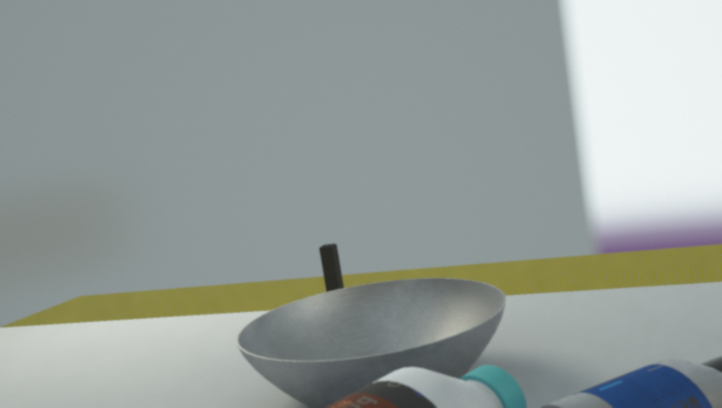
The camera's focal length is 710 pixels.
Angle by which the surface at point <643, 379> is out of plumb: 83 deg
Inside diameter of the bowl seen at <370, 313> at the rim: 6.0 in
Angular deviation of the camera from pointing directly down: 84 deg
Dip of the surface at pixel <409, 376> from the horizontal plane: 2 deg
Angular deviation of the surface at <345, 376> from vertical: 29 deg
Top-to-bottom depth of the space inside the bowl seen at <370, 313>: 1.7 in
